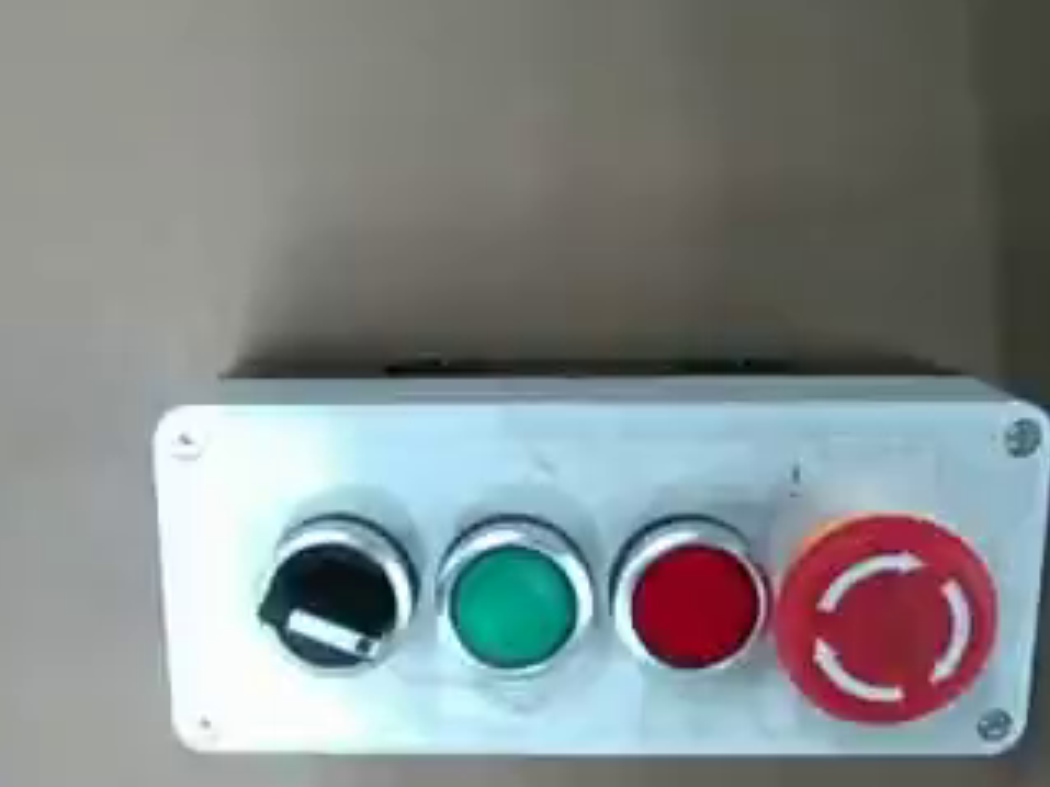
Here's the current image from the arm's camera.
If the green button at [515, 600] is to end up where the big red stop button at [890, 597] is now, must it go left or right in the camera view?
right

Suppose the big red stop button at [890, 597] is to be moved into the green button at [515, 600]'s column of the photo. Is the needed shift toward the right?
no

